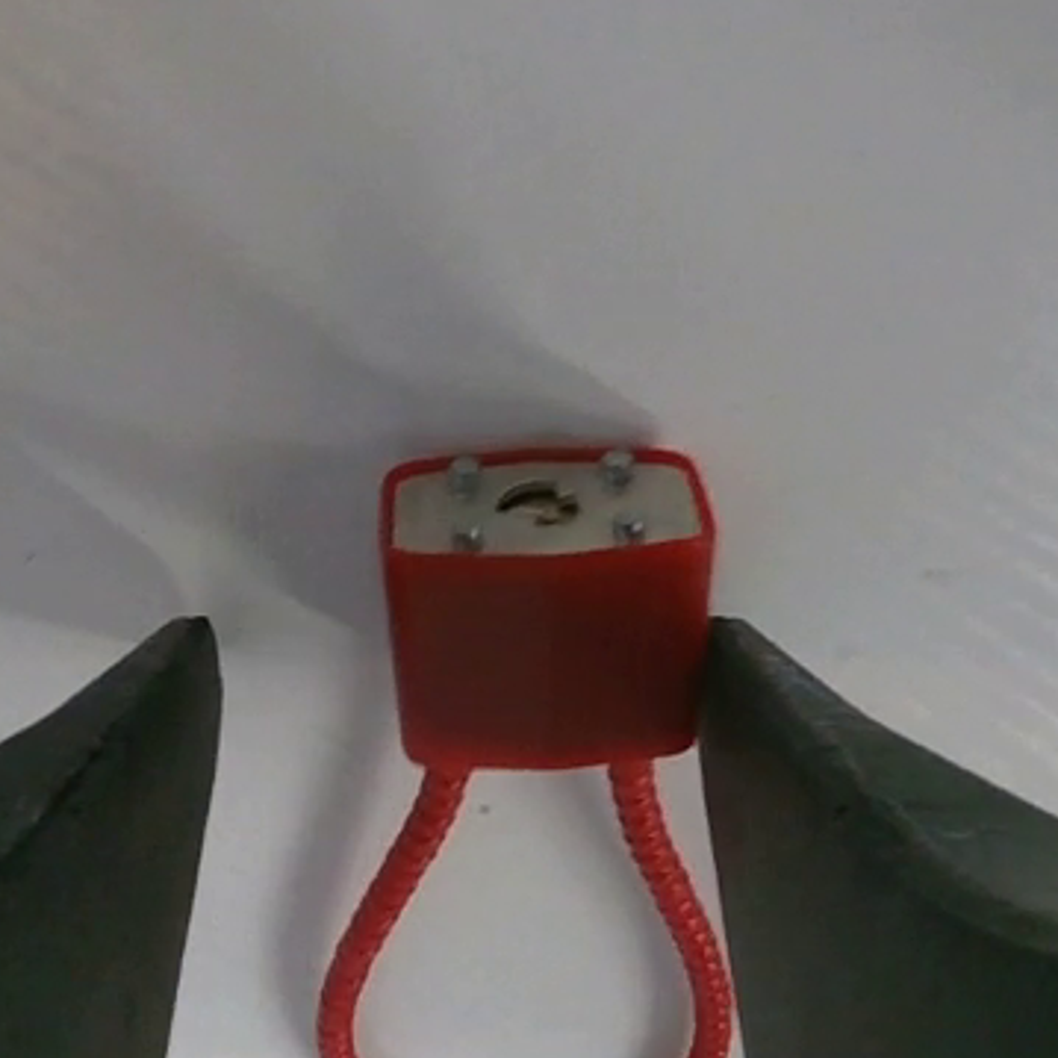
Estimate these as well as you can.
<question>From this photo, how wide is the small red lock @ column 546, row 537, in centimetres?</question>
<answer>3.3</answer>
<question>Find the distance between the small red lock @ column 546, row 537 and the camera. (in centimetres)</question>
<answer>12.6</answer>
